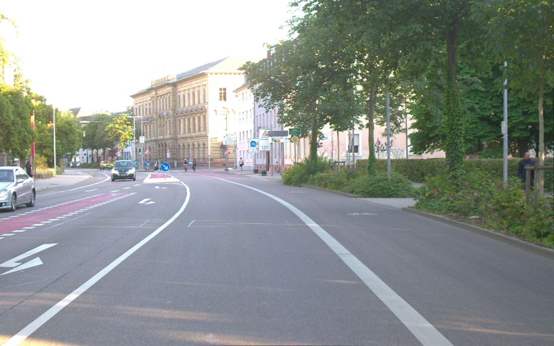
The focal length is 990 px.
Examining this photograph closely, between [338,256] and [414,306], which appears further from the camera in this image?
[338,256]

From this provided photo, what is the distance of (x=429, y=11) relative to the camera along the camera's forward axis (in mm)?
26876

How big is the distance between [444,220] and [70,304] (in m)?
15.4

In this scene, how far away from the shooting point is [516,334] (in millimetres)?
8810

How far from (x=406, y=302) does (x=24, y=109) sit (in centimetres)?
5825

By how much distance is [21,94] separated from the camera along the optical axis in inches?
2628

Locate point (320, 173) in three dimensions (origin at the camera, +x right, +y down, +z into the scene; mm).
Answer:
(2514, 233, 54446)

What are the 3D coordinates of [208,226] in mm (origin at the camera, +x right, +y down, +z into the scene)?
(-1475, 1259, 21993)

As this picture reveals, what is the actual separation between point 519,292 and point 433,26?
1444 centimetres

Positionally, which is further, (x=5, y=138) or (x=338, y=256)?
(x=5, y=138)

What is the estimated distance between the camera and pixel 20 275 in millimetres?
13083

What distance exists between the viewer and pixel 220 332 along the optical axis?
8745mm

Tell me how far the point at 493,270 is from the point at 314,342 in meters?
6.17

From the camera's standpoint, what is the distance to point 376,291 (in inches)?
451

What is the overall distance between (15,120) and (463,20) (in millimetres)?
43038

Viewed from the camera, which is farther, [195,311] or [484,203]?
[484,203]

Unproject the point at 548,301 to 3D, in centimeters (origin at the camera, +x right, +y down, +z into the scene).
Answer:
(306, 147, 1106)

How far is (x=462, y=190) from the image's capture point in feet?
87.6

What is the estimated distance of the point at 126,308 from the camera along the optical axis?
10.00 metres

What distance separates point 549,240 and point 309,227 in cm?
602

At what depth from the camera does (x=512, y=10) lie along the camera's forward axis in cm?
1823

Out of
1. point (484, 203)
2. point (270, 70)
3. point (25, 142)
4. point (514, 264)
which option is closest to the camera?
point (514, 264)

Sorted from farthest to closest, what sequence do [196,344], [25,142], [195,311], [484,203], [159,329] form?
[25,142]
[484,203]
[195,311]
[159,329]
[196,344]
